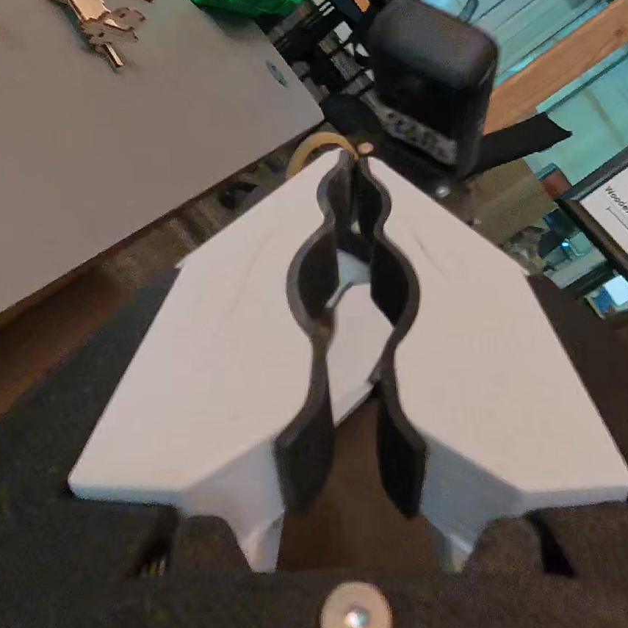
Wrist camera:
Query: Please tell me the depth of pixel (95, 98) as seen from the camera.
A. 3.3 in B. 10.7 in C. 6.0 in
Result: B.
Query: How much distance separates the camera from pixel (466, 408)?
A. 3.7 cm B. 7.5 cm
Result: B.
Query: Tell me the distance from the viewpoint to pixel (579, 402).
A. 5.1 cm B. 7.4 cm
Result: B.
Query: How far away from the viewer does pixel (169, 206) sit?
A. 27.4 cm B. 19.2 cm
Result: A.
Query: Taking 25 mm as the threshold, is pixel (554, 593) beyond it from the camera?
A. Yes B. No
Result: A.
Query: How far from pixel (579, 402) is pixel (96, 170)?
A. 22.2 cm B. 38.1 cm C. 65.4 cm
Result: A.
